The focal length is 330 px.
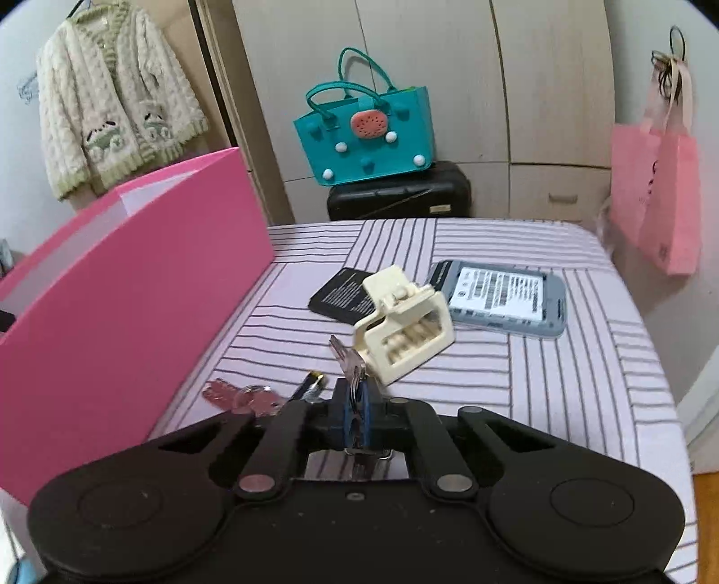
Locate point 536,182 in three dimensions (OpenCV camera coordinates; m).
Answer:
(0.558, -0.396, 0.861)

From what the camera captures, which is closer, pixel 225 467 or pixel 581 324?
pixel 225 467

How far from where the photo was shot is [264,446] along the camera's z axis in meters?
0.07

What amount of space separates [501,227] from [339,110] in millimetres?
597

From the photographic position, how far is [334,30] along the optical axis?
0.68 meters

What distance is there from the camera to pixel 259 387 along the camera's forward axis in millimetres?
196

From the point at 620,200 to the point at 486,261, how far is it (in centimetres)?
67.7

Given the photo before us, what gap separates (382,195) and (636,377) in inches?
28.20

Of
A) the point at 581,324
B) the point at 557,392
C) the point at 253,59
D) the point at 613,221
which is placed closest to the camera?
the point at 557,392

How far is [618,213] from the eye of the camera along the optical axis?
2.001 feet

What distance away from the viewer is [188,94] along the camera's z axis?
0.86 meters

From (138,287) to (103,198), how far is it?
0.805ft

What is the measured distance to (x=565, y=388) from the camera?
0.505 feet

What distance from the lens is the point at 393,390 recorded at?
0.588 ft

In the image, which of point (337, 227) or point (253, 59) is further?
point (253, 59)

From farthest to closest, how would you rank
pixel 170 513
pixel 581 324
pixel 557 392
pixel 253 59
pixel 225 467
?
pixel 253 59 > pixel 581 324 > pixel 557 392 > pixel 225 467 > pixel 170 513

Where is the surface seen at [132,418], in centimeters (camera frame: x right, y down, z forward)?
(-13.8, 6.7, 16.7)

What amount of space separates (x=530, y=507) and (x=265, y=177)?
1.36 metres

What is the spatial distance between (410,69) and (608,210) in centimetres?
71.1

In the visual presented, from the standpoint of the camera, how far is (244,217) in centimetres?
26.3

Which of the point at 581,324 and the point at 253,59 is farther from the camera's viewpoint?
the point at 253,59

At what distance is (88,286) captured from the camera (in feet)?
0.44

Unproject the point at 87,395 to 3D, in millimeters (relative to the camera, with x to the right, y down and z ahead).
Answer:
(-146, 46, 136)
